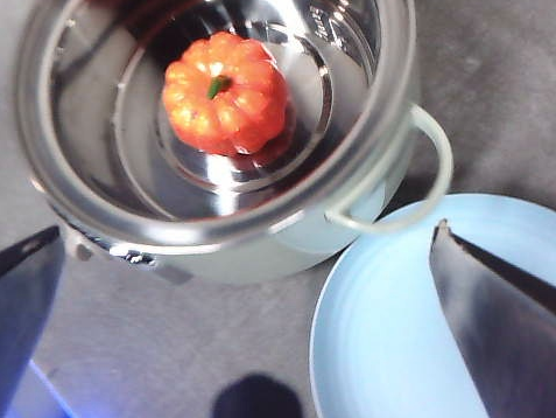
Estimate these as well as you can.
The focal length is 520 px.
> How far should I advance the hand so its fingertips are level with the plate near (415, 328)?
15.4 centimeters.
> Tell me whether the plate near (415, 328) is above or below the gripper axis in the wrist view, and how far.
16.2 centimeters down.
> Lateral offset, tool tip to the plate near (415, 328)?
10.6 centimeters to the right.
> How far apart sideways are the gripper tips and the orange pumpkin near (225, 91), and in what direction?
1.4 centimeters to the left.
> how far in front of the tool tip is the orange pumpkin near (225, 91), along the approach
18.3 centimeters.
